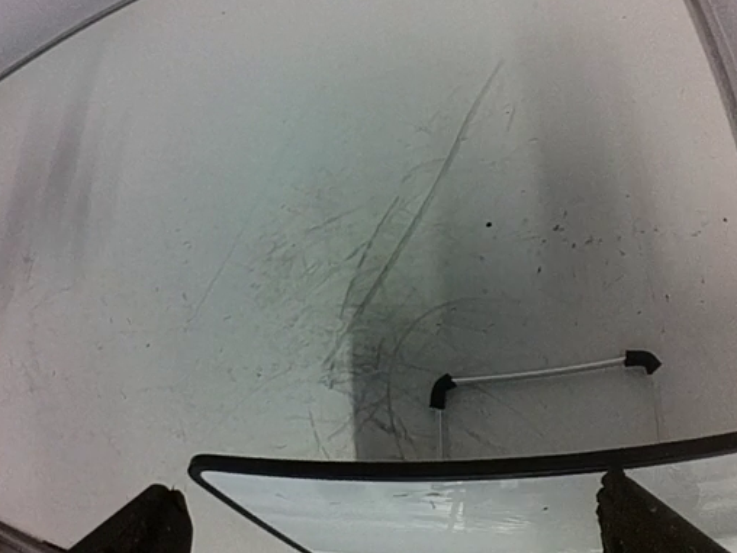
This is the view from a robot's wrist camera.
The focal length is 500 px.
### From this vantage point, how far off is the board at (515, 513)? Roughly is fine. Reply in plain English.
The distance from the camera to the board at (515, 513) is 165 millimetres.

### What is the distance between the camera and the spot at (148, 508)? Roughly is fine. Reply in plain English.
In this image, the depth of the spot at (148, 508) is roughly 82 millimetres.

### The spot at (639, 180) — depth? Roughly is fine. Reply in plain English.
The distance from the camera to the spot at (639, 180) is 324 millimetres.

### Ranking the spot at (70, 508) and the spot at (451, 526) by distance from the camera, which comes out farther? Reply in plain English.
As for the spot at (70, 508) and the spot at (451, 526), the farther away is the spot at (70, 508).

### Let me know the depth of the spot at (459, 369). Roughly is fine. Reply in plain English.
The estimated depth of the spot at (459, 369) from the camera is 344 millimetres.

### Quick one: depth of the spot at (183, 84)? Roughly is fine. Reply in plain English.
The spot at (183, 84) has a depth from the camera of 493 millimetres.

